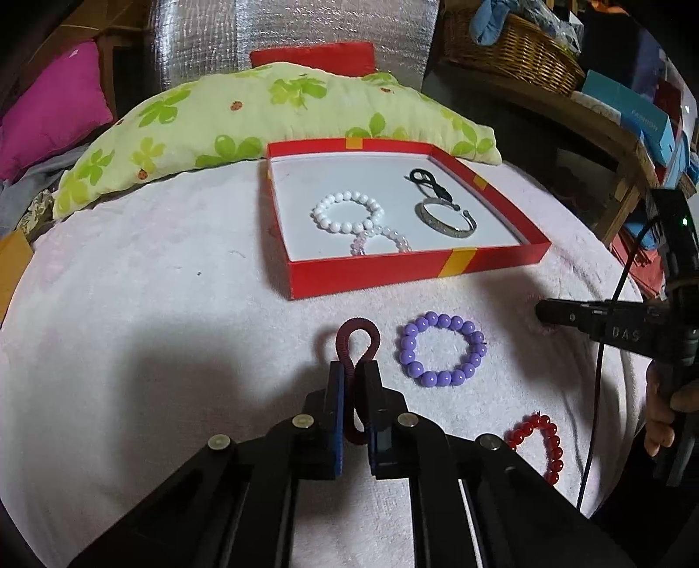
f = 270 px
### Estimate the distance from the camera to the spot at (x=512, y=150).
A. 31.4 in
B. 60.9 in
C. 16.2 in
A.

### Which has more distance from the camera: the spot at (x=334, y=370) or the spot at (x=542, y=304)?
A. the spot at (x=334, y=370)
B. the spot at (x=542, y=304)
B.

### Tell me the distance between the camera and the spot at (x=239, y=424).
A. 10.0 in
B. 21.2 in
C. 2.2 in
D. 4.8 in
D.

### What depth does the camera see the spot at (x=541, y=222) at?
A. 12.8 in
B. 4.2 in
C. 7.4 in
A.

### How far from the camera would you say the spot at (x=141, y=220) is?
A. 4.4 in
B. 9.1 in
B.

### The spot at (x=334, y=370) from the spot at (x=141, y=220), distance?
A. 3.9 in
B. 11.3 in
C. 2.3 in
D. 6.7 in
B.

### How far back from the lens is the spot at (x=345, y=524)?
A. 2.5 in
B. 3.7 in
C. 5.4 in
B.

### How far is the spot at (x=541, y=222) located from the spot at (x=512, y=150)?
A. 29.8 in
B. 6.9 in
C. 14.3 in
A.

